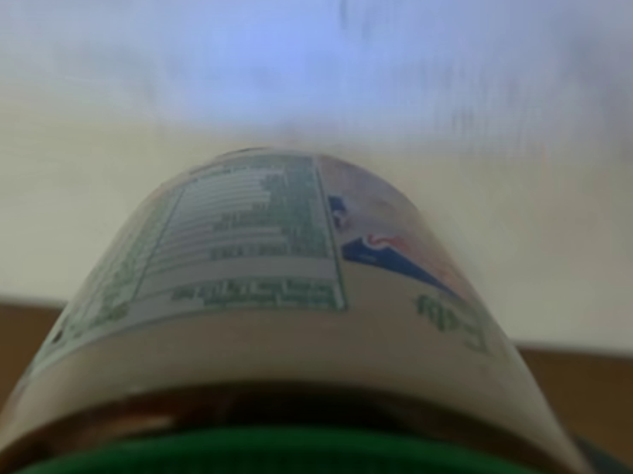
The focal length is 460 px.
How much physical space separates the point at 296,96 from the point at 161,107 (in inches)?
1.87

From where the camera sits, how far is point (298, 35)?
14.1 centimetres

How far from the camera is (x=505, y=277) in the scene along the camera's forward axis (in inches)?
8.01

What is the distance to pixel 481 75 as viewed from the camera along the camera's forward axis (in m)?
0.14

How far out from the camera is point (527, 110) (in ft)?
0.49

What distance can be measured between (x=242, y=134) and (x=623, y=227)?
5.73 inches

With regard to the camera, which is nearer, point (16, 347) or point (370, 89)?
point (370, 89)

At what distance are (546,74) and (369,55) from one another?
0.05 metres

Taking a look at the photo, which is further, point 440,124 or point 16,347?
point 16,347

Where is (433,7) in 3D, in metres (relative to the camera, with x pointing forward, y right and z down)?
(0.136, 0.033, -0.066)

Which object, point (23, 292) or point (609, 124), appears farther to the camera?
point (23, 292)

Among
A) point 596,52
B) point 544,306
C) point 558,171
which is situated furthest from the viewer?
point 544,306

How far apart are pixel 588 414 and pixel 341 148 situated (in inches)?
7.08

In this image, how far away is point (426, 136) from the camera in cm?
15.9

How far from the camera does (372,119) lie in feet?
0.52

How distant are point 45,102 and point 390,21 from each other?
12.1 cm

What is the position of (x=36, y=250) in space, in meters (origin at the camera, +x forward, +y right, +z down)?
(0.206, -0.134, 0.006)

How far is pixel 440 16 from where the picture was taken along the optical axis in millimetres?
137

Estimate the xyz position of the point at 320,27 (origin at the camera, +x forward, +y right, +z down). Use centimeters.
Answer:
(13.9, 0.1, -6.3)

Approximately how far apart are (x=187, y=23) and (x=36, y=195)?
0.341 ft

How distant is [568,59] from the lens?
0.454ft

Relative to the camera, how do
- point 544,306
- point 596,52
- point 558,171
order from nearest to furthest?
1. point 596,52
2. point 558,171
3. point 544,306

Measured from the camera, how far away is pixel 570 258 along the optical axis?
195 millimetres
